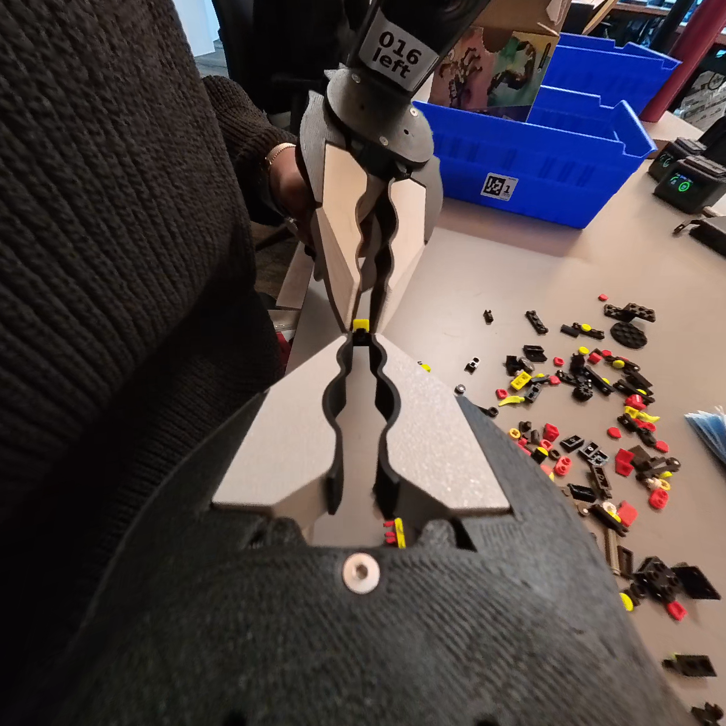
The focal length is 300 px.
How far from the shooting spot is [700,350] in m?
0.301

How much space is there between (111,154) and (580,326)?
35.9 centimetres

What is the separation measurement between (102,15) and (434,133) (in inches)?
15.43

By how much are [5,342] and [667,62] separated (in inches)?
37.47

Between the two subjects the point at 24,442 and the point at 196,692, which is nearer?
the point at 196,692

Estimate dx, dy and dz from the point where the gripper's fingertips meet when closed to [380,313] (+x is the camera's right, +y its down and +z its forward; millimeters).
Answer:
(9, -11, 4)

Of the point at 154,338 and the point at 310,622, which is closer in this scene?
the point at 310,622

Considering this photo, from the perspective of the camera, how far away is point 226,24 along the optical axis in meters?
0.754

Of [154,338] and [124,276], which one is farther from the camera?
[154,338]

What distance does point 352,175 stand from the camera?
0.167 meters

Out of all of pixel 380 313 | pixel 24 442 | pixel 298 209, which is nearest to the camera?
pixel 24 442

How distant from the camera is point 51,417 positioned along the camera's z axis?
0.095 m

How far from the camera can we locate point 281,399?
0.092 metres

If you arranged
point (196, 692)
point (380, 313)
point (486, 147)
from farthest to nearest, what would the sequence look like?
point (486, 147), point (380, 313), point (196, 692)

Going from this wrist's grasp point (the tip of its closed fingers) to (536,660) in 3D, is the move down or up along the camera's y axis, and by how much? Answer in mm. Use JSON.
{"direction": "down", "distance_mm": 55}

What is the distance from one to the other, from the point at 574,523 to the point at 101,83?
0.168 m

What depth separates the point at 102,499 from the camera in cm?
12.9

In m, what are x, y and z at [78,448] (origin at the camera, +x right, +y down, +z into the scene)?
(-0.108, 0.032, 0.116)

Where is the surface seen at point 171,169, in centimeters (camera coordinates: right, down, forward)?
(-7.4, -7.5, 11.8)

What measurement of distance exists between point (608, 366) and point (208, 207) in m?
0.337

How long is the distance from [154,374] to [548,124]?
66.0cm

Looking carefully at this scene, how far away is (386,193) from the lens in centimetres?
17.4

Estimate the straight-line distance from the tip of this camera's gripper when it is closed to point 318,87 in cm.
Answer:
94.2

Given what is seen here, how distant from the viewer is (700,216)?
47.7 cm

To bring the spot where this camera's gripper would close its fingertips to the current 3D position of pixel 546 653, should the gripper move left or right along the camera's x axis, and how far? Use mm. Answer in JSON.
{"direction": "right", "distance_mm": 25}

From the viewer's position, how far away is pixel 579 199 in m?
0.395

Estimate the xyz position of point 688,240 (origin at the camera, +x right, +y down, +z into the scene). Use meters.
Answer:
(0.461, -0.173, 0.431)
